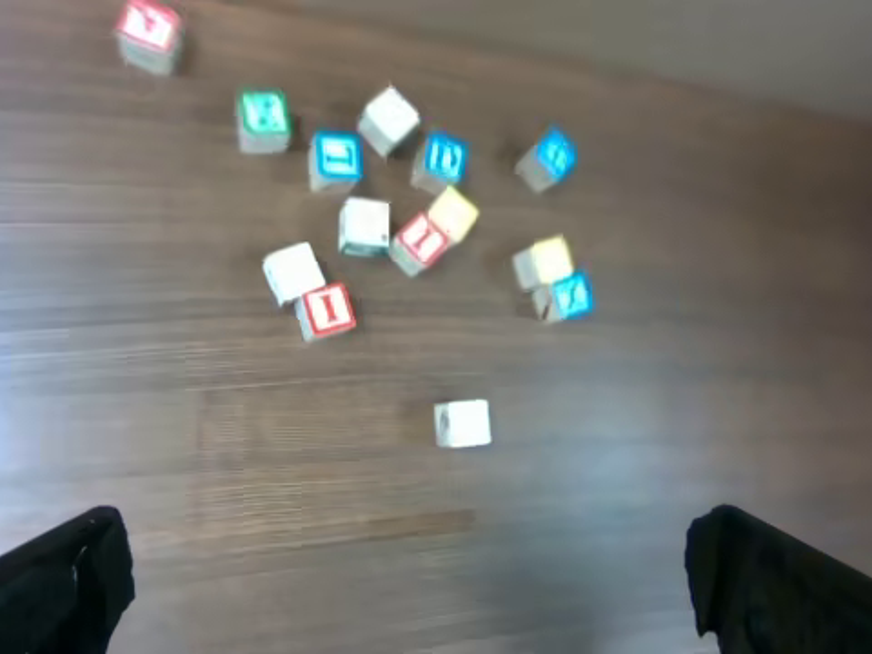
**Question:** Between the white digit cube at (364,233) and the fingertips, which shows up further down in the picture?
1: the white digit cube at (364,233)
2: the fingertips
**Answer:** 2

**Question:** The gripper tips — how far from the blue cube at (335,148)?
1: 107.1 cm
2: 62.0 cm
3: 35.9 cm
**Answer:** 3

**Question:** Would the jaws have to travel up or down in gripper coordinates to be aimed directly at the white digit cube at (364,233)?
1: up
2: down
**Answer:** 2

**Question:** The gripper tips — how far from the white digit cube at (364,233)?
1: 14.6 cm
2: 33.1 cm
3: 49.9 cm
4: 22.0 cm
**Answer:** 2

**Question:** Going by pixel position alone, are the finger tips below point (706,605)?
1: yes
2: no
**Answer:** 2

